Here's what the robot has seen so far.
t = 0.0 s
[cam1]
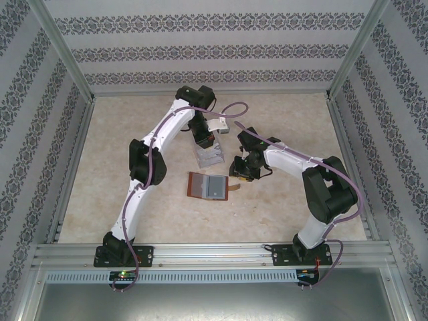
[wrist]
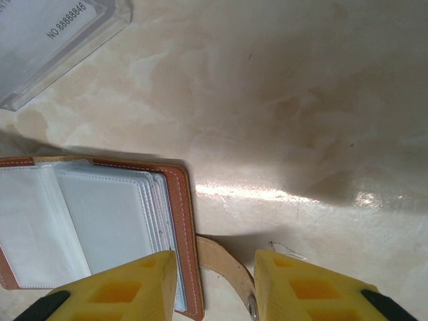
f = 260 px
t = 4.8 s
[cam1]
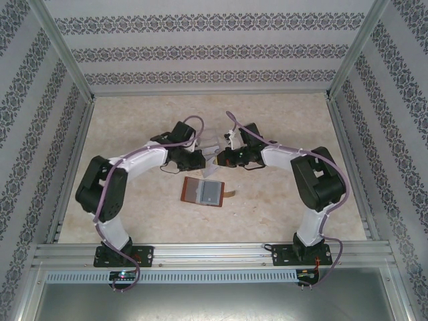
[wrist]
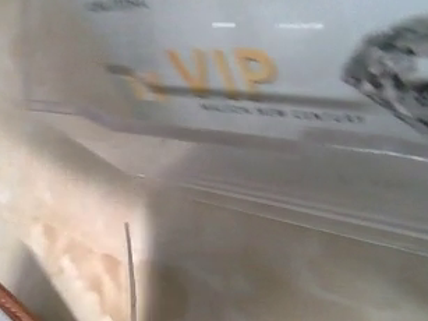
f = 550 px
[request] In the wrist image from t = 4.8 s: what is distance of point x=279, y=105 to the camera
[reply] 4.5 in.
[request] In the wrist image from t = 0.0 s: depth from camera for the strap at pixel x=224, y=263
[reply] 5.5 in.
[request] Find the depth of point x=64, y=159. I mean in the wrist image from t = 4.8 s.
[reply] 7.8 in.
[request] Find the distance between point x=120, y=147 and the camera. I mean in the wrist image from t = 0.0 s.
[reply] 5.4 in.
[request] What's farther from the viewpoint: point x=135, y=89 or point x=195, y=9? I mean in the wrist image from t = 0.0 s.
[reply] Point x=135, y=89.
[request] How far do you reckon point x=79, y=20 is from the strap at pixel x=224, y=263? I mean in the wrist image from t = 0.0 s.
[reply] 5.3 in.
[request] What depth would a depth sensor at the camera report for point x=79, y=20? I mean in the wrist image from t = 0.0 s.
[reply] 4.6 in.
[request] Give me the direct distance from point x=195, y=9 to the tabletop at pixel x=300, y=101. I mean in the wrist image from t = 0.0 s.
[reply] 2.0 in.
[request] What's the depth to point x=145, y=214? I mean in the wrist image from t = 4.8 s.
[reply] 6.7 in.
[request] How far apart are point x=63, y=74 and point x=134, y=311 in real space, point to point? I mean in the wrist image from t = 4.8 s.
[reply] 3.6 in.
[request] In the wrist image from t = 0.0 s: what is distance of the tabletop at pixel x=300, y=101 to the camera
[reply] 3.8 in.
